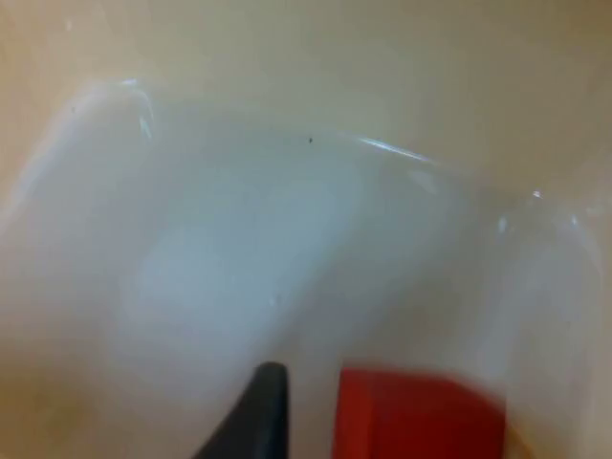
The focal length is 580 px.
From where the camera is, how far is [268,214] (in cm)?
31.3

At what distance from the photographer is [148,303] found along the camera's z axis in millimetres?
287

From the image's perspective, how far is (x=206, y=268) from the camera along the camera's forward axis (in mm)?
297

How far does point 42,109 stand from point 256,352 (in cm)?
17.0

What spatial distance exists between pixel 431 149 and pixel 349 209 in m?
0.057

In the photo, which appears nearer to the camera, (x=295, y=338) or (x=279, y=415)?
(x=279, y=415)

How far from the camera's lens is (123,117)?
1.103ft

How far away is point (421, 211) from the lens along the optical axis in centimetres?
31.9

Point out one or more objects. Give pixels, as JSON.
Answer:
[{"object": "red block", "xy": [420, 415]}]

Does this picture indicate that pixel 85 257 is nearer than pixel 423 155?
Yes

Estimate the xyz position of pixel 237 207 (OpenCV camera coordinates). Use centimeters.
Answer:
(-3.6, -2.1, 31.4)

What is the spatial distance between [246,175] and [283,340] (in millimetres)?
98

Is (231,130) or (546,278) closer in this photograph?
(546,278)

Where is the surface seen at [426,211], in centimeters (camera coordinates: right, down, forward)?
(6.6, -1.9, 31.9)

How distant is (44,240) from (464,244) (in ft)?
0.714

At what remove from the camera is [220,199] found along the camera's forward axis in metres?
0.316

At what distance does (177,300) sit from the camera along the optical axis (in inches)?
11.34

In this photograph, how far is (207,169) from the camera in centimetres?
32.4
